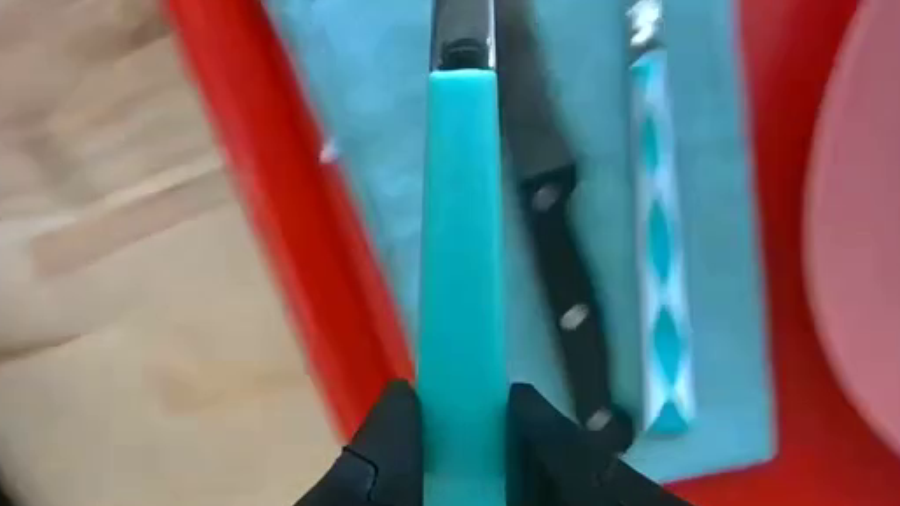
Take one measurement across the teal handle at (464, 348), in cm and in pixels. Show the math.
Real size ≈ 1.4 cm
Edge pixels: (417, 348), (502, 348)
Size in pixels = 502 - 417 = 85 px
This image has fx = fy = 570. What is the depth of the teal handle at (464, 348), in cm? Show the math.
Depth = focal length * real size / size in pixels = 570 * 1.4 / 85 = 9.4 cm
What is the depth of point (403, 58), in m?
0.172
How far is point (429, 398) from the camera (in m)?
0.094
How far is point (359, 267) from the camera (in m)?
0.206
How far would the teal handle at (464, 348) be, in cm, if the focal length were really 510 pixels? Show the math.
Depth = focal length * real size / size in pixels = 510 * 1.4 / 85 = 8.4 cm
